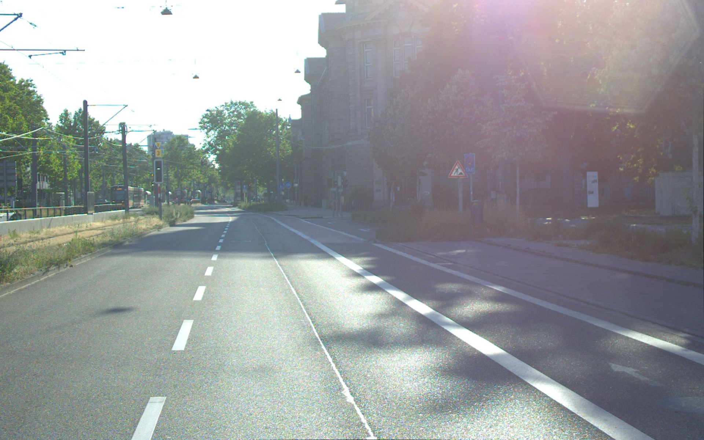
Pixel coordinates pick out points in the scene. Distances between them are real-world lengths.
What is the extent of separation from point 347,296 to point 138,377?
27.8 feet

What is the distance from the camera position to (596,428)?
8.58 metres

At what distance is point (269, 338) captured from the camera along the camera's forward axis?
13.4 meters

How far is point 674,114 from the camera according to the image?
999 inches

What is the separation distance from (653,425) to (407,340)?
494cm

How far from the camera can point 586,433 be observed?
8233 mm

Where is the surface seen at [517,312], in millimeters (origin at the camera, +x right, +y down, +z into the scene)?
(2201, 1258, 16424)

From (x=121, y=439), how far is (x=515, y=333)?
6.78m

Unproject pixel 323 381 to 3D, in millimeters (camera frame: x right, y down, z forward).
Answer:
(-215, 1365, 10425)

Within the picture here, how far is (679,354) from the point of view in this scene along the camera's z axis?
40.0 feet

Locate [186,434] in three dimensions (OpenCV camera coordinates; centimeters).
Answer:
(-105, 140, 811)

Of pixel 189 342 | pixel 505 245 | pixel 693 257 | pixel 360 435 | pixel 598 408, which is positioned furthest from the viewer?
pixel 505 245

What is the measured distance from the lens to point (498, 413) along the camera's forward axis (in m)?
8.92

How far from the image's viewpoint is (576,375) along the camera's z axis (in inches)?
425

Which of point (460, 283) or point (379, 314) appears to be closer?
point (379, 314)

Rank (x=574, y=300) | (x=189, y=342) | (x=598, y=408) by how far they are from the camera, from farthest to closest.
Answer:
(x=574, y=300) > (x=189, y=342) > (x=598, y=408)

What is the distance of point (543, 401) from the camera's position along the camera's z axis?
31.1 ft

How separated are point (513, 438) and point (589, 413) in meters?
1.13

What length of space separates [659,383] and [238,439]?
412cm

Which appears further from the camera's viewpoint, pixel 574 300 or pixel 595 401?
pixel 574 300

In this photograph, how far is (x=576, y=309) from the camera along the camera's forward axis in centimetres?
1693

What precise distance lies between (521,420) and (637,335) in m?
5.53

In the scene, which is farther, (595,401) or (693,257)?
(693,257)
